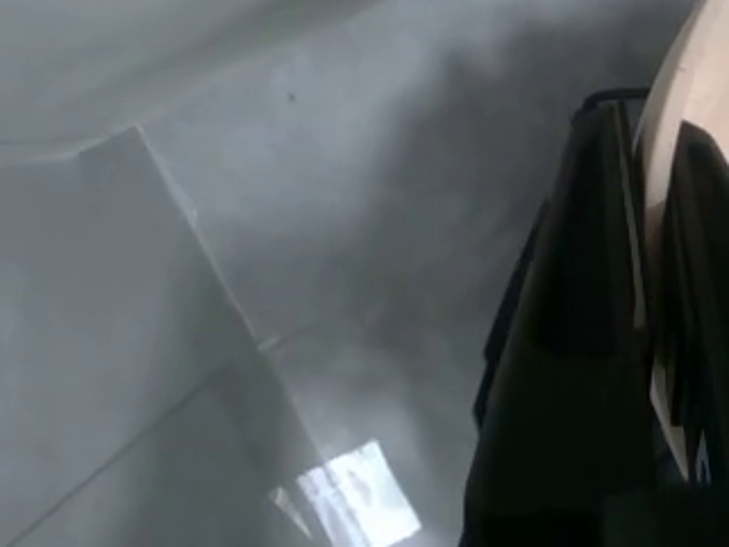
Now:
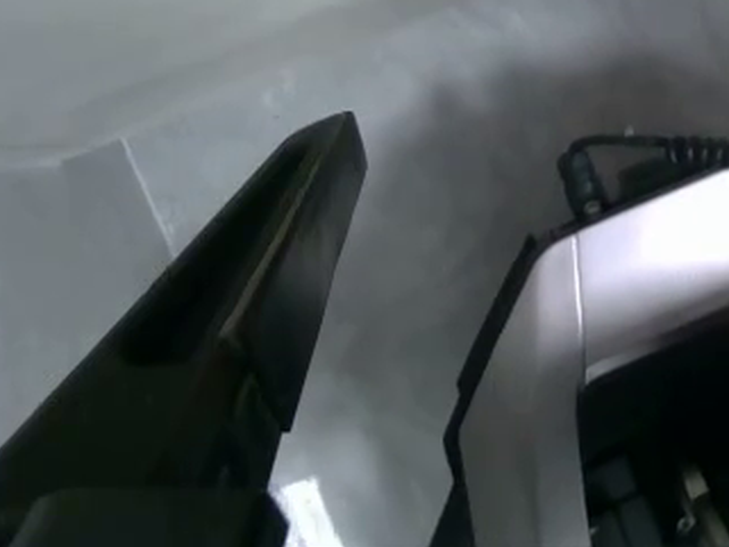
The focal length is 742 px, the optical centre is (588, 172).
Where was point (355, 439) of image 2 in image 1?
[395, 410]
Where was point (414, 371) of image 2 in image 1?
[447, 340]
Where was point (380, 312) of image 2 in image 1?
[409, 284]
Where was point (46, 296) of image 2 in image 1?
[71, 288]
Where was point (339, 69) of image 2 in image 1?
[347, 40]
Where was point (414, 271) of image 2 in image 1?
[439, 241]
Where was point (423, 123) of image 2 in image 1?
[437, 90]
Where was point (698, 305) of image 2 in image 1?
hidden
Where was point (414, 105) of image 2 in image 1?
[426, 72]
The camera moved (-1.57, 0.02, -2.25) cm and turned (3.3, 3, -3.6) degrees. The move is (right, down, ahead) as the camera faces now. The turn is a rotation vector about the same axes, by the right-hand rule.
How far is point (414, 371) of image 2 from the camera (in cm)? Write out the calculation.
In image 1: (447, 340)
Lens distortion: small
Without the rotation = (447, 340) rotated by (-3.3, -3, 3.6) degrees = (392, 377)
Shift in x = 392 - 414 = -22 px
Pixels from centre = 392 - 588 = -196 px
Depth = (focal length * move right - pixels from centre * move ahead) / shift = (742 * (-1.57) - (-196) * (-2.25)) / (-22) = (-1164.94 - 441) / (-22) = -1605.94 / (-22) = 73.0 cm
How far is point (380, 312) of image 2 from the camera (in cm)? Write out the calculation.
In image 1: (409, 284)
Lens distortion: small
Without the rotation = (409, 284) rotated by (-3.3, -3, 3.6) degrees = (357, 317)
Shift in x = 357 - 380 = -23 px
Pixels from centre = 357 - 588 = -231 px
Depth = (focal length * move right - pixels from centre * move ahead) / shift = (742 * (-1.57) - (-231) * (-2.25)) / (-23) = (-1164.94 - 519.75) / (-23) = -1684.69 / (-23) = 73.2 cm
